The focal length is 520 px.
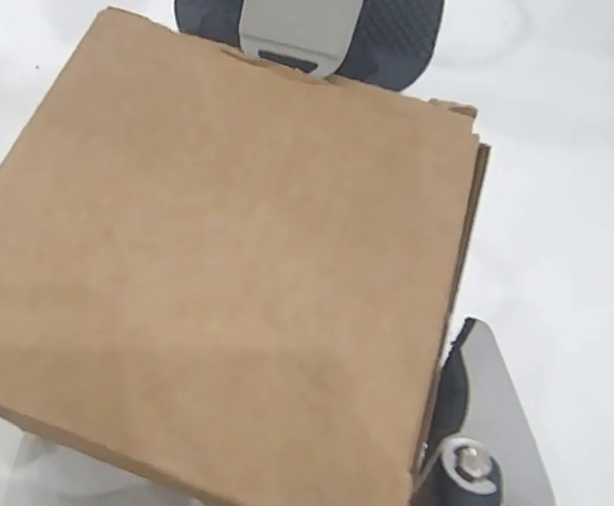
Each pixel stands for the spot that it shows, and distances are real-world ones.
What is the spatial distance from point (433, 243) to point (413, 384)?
0.028 metres

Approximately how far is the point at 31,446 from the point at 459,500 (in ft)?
0.377

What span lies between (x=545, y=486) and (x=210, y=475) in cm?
5.7

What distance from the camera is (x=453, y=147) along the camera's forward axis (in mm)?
114

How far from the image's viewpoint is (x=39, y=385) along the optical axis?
7.2 cm

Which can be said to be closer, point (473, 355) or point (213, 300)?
point (213, 300)

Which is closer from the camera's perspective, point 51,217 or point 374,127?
point 51,217

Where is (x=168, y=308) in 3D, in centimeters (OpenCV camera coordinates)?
(-2.3, 0.9, 8.3)

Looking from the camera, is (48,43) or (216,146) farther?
(48,43)

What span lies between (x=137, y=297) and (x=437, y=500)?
0.058m

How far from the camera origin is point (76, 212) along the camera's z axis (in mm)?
87

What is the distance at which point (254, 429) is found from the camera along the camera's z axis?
0.077 metres

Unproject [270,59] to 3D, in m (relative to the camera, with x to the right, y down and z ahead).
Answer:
(-0.007, -0.038, 0.106)

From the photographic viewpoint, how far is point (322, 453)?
79 mm

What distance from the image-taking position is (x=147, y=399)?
7.5 centimetres

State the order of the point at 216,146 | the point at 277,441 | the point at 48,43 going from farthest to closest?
the point at 48,43
the point at 216,146
the point at 277,441

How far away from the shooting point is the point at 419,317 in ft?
0.312

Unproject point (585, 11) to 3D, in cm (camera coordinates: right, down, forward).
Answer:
(13.0, -11.4, 27.7)

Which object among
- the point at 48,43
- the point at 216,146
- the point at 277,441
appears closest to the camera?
the point at 277,441

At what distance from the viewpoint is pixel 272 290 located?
8.9 cm

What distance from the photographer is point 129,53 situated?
0.104 meters

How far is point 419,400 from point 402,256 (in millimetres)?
26
